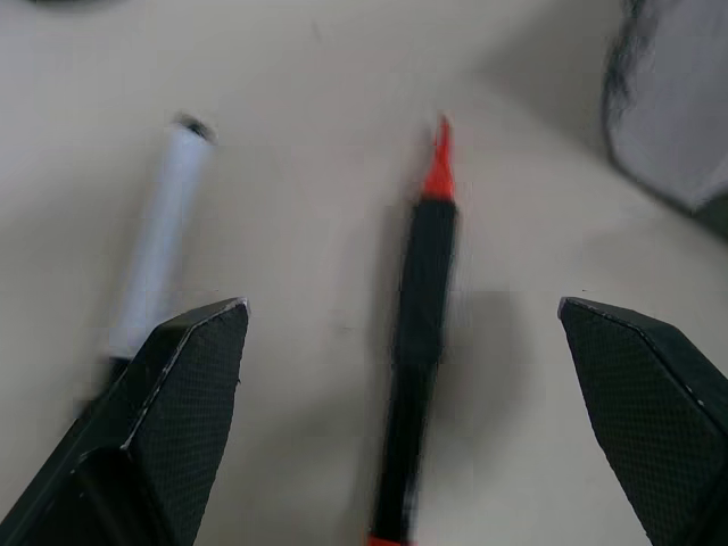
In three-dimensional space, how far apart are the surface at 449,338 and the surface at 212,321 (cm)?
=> About 6.1 cm.
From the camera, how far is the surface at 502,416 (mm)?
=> About 108 mm.
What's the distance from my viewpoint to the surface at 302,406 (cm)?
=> About 11.0 cm.
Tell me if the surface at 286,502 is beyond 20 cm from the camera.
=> Nope.
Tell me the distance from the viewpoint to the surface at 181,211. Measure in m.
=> About 0.126 m.
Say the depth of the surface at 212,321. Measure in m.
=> About 0.081 m.
